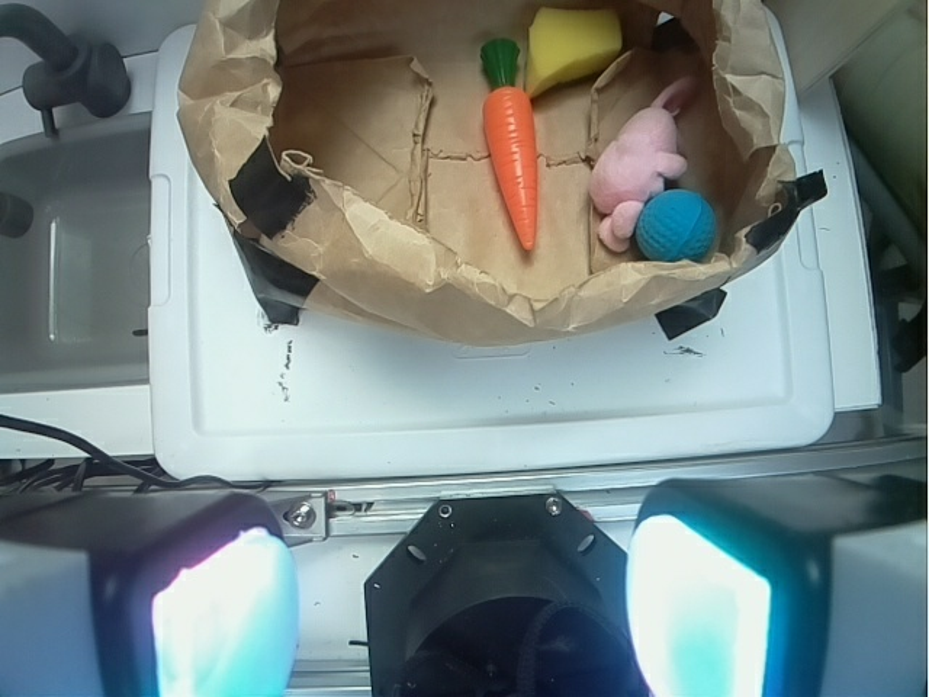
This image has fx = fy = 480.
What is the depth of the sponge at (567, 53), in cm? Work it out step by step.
Real size: about 5.2 cm
Edges: (527, 52), (617, 56)
Size in pixels = sqrt((617 - 527)^2 + (56 - 52)^2) = 90 px
Distance = focal length * real size / size in pixels = 480 * 5.2 / 90 = 27.7 cm
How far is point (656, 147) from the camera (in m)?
0.248
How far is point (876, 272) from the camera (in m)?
0.284
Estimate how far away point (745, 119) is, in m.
0.192
